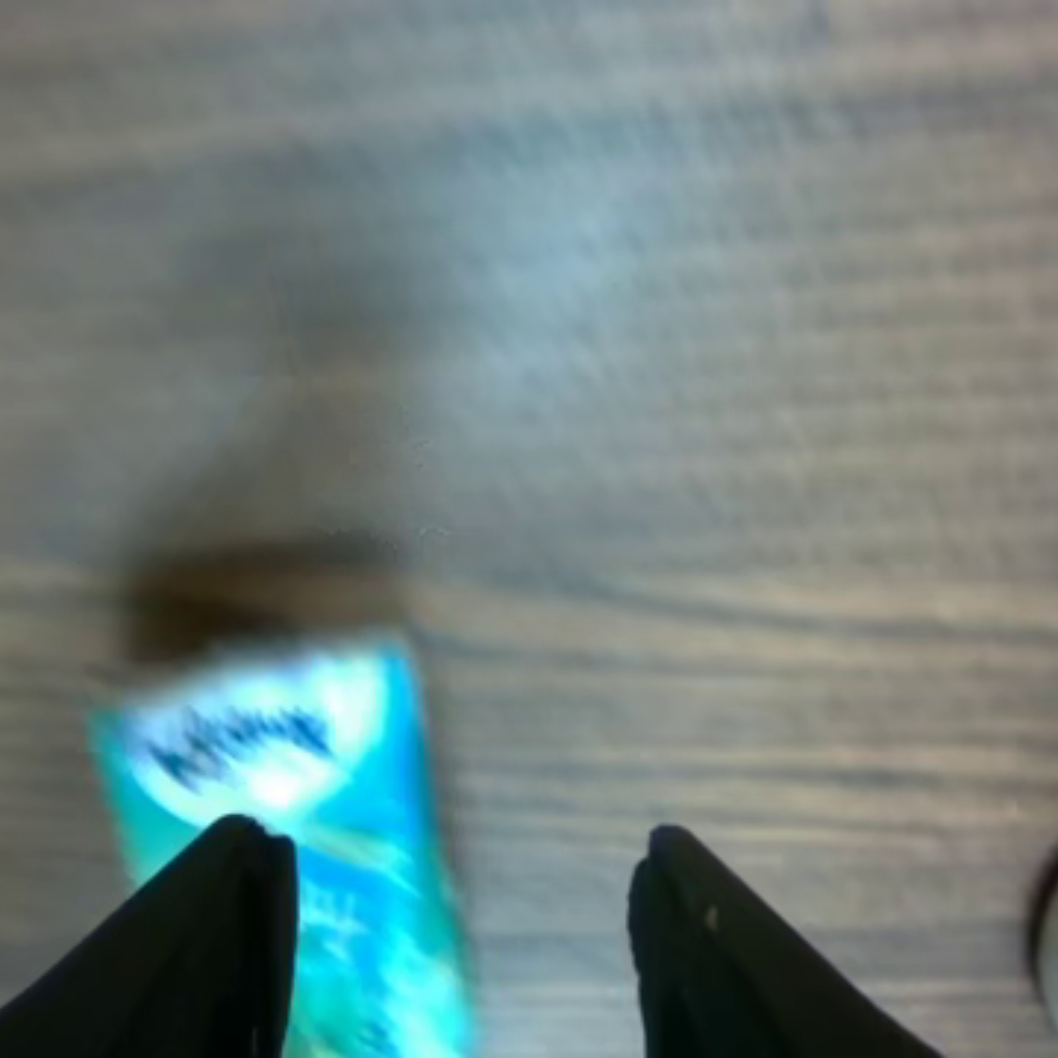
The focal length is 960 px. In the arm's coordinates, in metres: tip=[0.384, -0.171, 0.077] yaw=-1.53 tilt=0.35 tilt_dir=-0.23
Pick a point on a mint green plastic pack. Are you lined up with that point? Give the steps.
Mint green plastic pack: at (280, 739)
Going straight down, the gripper lands at: (410, 678)
Error right in the image: about -0.021 m
Error up in the image: about -0.008 m
Image right, in the arm's axes = (cos(yaw), sin(yaw)) = (cos(-1.53), sin(-1.53)) = (0.041, -0.999)
Image up, in the arm's axes = (-sin(yaw), cos(yaw)) = (0.999, 0.041)
Move = error right * image right + error up * image up = -0.021 * (0.041, -0.999) + (-0.008) * (0.999, 0.041) = (-0.009, 0.021) m
Goal = tip + move = (0.384, -0.171) + (-0.009, 0.021) = (0.375, -0.150) m
Distance to move = sqrt((-0.009)^2 + 0.021^2) = 0.023 m
Lined up (within 0.02 m)? 0.023 >= 0.02, so no
